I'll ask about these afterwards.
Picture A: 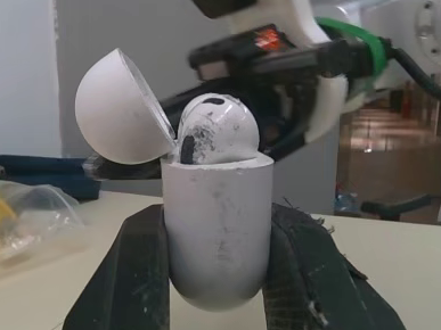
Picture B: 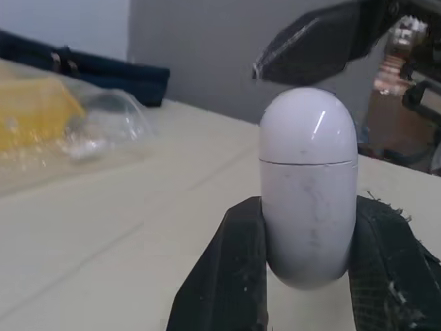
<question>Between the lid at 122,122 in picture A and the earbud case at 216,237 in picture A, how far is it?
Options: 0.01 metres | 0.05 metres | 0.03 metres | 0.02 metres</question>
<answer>0.03 metres</answer>
